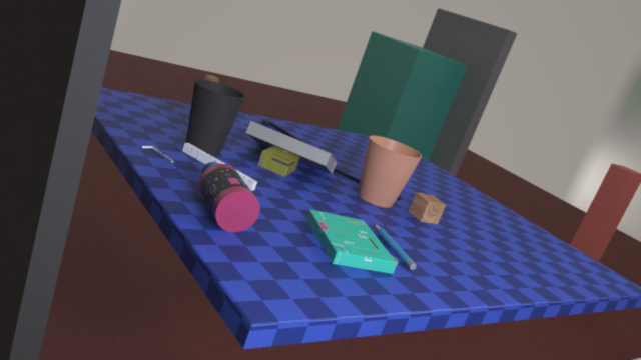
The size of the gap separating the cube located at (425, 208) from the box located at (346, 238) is 0.182 meters.
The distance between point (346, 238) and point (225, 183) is 0.179 meters.
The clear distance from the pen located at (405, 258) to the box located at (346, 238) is 0.030 meters.
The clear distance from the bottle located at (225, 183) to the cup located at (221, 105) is 0.148 meters.
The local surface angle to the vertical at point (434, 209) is 0 degrees.
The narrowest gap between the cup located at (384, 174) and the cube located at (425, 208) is 0.025 meters.
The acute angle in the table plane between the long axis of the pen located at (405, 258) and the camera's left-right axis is 69 degrees.
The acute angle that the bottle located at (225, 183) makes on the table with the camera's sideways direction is 65 degrees.
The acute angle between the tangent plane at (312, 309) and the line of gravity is 90 degrees.
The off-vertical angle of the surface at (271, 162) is 1 degree.
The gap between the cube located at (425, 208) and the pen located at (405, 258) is 0.140 meters.
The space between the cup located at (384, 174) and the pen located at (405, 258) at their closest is 0.112 meters.
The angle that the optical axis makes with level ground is 17 degrees.
